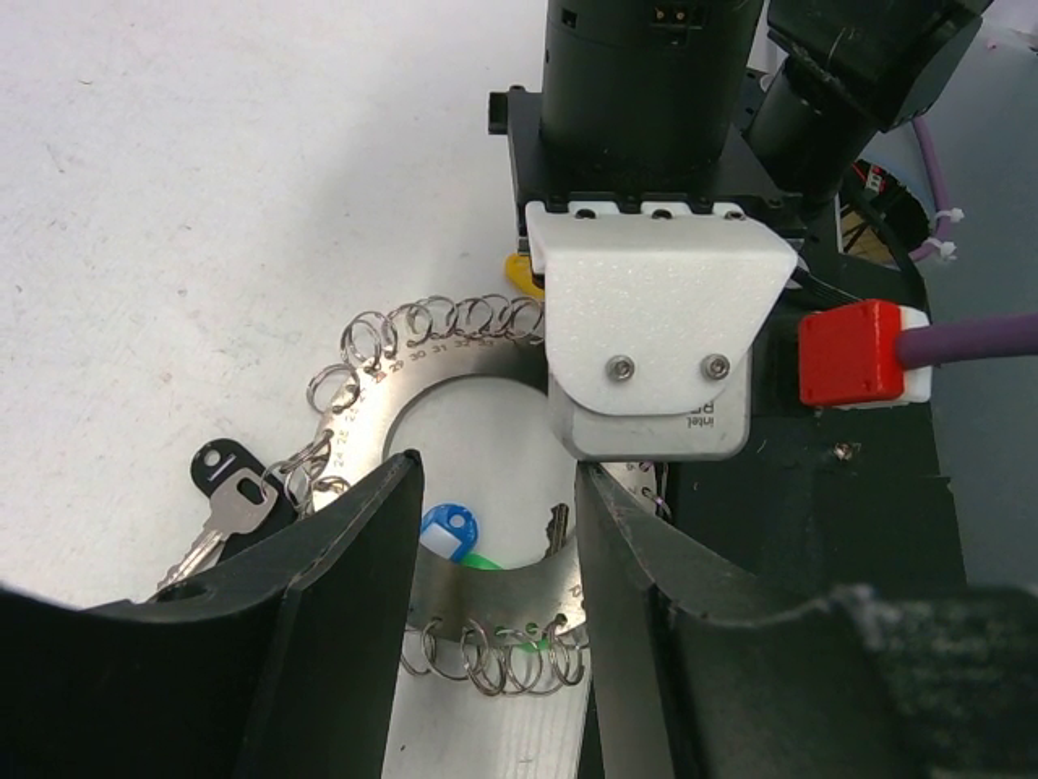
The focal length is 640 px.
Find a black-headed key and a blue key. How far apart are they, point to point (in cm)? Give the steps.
Black-headed key: pixel (219, 471), depth ≈ 24.1 cm
Blue key: pixel (448, 529), depth ≈ 24.8 cm
Difference across the image ≈ 8.9 cm
Depth difference = 24.8 − 24.1 = 0.7 cm
Total distance = √(difference across the image² + depth difference²) = √(8.9² + 0.7²) = 8.9 cm
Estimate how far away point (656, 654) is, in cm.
6.1
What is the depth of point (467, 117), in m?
0.370
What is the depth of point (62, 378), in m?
0.252
